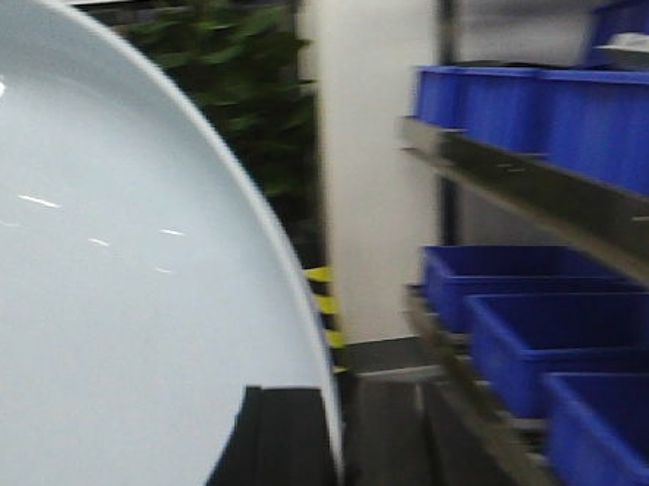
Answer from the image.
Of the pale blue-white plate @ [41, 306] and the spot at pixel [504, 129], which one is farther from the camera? the spot at pixel [504, 129]
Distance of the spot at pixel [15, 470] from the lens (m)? 0.177 m
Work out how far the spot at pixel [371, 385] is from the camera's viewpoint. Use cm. 10.3 cm
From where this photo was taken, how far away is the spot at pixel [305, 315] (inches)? 5.8 in
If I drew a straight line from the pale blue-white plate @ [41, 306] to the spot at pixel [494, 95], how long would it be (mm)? 1388 mm
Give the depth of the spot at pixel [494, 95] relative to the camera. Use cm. 146.4 cm
